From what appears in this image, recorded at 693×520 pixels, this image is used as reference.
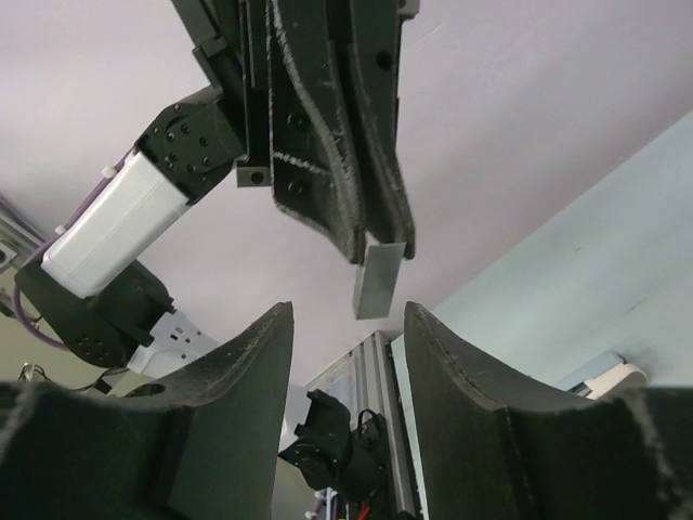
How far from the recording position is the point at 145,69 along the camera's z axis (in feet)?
1.962

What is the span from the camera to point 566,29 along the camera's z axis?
593 mm

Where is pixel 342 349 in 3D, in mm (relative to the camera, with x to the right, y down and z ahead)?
(-17, 167, 825)

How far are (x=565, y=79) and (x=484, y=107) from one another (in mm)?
123

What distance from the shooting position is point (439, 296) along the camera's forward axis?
774 millimetres

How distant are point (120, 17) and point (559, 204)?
2.342 ft

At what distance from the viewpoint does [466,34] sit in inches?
23.35

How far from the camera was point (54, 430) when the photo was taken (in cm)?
3.5

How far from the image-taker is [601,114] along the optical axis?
0.643m

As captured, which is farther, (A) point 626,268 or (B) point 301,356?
(B) point 301,356

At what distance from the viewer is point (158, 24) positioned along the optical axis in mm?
574

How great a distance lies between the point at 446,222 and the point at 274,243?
0.294 m

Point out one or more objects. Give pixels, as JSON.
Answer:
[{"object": "strip", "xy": [379, 280]}]

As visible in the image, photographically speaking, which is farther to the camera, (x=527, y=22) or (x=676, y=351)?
(x=527, y=22)

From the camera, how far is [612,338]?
1.454 feet

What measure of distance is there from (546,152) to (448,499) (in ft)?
2.254

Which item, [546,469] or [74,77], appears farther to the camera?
[74,77]

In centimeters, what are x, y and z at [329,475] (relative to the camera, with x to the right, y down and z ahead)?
(-2.5, 24.6, 49.1)
